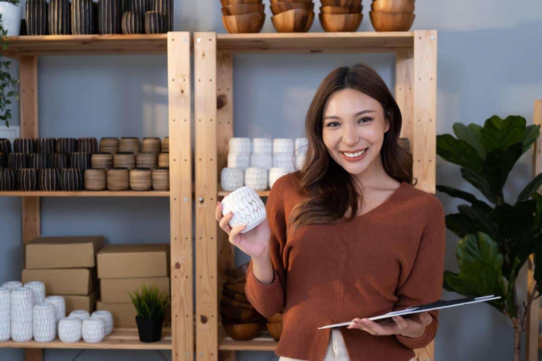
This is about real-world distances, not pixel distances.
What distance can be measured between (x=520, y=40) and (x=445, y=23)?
35 centimetres

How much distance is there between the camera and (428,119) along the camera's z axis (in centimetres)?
230

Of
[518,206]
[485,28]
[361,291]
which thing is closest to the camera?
[361,291]

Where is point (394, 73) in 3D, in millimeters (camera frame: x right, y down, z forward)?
(561, -487, 2830)

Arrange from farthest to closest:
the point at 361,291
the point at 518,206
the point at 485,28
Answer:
1. the point at 485,28
2. the point at 518,206
3. the point at 361,291

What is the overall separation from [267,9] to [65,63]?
98 cm

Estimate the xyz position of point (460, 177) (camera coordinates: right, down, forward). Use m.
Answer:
(0.88, -0.02, 2.87)

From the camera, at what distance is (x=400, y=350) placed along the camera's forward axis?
1.42m

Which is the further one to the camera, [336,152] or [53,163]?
[53,163]

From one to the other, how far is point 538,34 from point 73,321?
2.37 m

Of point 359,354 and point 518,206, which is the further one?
point 518,206

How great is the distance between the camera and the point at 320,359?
1373 millimetres

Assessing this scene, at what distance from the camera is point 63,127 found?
2.93m

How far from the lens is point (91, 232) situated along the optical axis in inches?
115

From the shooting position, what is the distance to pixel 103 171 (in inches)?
98.3

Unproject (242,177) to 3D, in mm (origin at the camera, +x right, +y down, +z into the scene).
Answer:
(-112, -12, 2465)

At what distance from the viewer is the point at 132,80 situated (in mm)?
2902

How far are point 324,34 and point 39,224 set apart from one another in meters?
1.61

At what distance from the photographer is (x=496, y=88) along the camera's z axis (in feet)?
9.32

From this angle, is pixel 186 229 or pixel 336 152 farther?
pixel 186 229

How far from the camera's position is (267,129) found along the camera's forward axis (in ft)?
9.50

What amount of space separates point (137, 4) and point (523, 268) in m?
2.01

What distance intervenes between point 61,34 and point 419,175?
150cm
